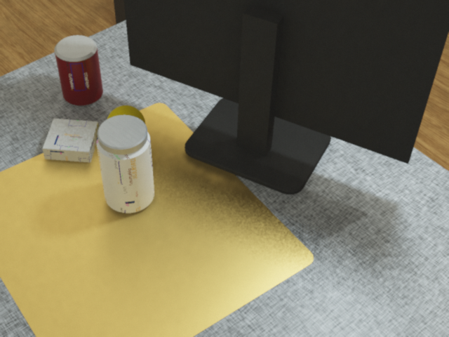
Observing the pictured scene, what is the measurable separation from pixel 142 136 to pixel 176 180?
6.31 inches

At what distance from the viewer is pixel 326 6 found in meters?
0.973

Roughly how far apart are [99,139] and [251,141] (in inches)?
11.00

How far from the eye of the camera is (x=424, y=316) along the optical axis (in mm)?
998

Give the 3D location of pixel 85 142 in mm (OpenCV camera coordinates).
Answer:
(-234, -43, 1186)

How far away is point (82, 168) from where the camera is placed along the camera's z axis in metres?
1.181

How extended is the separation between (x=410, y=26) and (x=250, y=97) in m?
0.288

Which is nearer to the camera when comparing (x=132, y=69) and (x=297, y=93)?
(x=297, y=93)

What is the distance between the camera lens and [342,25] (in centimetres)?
98.2

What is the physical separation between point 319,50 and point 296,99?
0.109 m

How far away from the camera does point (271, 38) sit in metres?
1.020

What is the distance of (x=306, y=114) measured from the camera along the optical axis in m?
1.123

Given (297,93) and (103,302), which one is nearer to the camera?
(103,302)

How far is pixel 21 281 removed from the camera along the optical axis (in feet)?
3.360

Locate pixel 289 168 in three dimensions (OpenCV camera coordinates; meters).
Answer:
(0.109, -0.001, 1.178)

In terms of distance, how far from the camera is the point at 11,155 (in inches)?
47.24

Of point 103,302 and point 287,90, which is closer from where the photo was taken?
point 103,302
